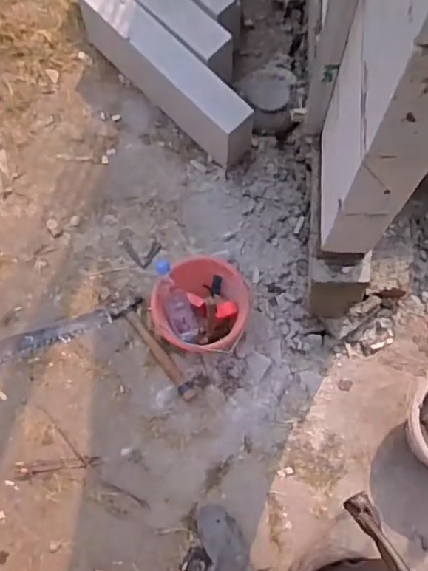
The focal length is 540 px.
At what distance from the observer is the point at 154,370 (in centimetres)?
141.3

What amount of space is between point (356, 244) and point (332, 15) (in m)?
0.363

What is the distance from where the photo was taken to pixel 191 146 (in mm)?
1633

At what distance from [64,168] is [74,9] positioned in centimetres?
51.2

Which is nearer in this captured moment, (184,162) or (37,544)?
(37,544)

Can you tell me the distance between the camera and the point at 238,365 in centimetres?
140.6

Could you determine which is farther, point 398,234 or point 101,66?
point 101,66

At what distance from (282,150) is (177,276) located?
0.523m

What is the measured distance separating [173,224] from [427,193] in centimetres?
68.5

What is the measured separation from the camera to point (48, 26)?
5.829ft

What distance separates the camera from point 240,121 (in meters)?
1.457

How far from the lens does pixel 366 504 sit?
522 millimetres

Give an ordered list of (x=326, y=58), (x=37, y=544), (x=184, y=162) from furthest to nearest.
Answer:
(x=184, y=162) → (x=37, y=544) → (x=326, y=58)

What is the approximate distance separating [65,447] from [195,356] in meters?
0.414

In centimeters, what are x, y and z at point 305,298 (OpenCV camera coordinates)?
(24.5, 4.8, 144.5)

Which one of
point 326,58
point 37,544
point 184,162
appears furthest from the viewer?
point 184,162

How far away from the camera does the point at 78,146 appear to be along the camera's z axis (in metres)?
1.648

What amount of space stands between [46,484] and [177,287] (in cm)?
60.7

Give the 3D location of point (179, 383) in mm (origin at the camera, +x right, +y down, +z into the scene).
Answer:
(-89, 269, 1395)

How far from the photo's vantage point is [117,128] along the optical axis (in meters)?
1.656

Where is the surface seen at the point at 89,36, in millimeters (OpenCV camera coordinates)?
(-374, -725, 1726)

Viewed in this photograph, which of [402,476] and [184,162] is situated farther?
[184,162]

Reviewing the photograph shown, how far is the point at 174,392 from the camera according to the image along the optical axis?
1.389 metres
